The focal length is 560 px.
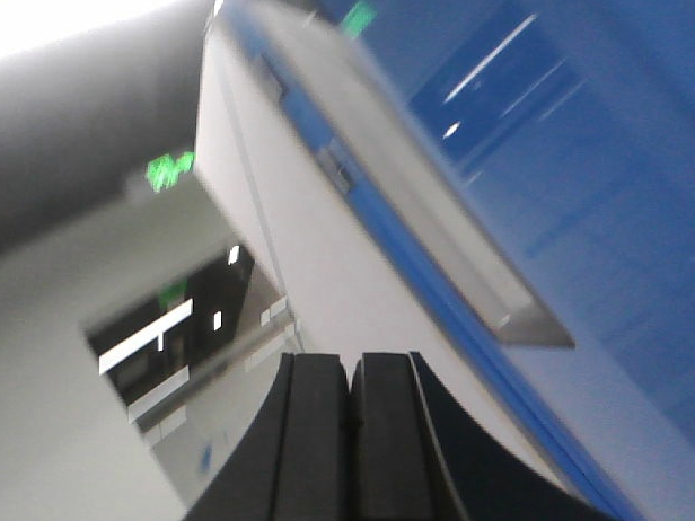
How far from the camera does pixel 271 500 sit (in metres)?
0.074

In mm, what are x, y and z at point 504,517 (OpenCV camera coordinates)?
(18, 30, 66)

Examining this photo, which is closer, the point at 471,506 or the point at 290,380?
the point at 471,506

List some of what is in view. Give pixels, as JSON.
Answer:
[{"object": "blue door", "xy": [577, 186]}]

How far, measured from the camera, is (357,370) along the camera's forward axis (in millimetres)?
106

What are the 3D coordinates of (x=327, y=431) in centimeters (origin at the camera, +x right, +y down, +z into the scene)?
(-0.3, 2.7, 8.8)

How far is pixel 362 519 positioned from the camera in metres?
0.074

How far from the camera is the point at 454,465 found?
0.077 metres

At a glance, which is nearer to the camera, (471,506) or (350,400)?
(471,506)

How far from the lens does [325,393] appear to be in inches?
3.79

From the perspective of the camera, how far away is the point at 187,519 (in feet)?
0.235

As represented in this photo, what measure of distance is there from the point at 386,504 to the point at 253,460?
2.0 centimetres

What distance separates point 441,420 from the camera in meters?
0.089

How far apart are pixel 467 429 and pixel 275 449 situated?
3.0 cm

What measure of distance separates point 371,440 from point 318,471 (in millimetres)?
11

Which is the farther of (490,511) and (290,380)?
(290,380)

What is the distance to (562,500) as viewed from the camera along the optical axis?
70 mm
